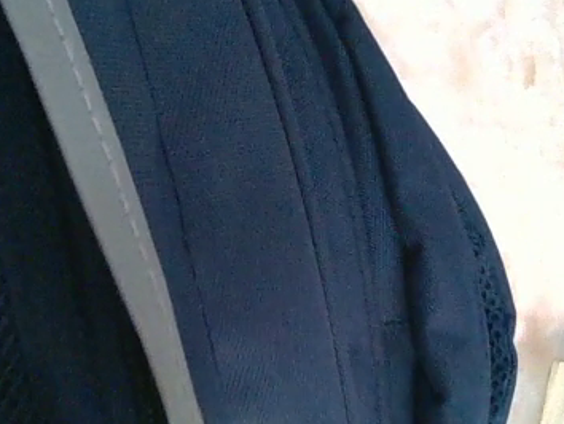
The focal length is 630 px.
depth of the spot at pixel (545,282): 13 in
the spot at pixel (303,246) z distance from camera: 5 in
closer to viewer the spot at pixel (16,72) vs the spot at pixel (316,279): the spot at pixel (16,72)
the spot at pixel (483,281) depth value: 7 in
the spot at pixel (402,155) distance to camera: 6 in
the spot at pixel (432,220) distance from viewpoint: 6 in
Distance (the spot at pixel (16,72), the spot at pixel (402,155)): 4 in
